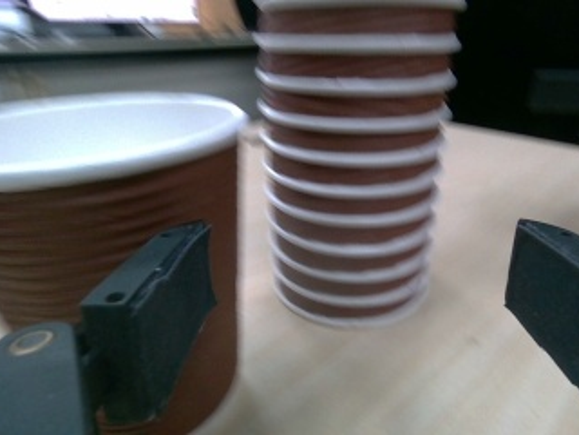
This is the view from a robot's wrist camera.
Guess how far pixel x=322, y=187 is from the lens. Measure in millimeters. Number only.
164
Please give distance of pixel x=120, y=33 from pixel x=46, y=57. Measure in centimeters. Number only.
53.5
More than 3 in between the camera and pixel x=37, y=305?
yes
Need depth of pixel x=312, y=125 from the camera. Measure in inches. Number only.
6.1
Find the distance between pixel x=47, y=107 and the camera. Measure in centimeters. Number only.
15.3
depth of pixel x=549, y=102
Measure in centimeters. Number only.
24.7
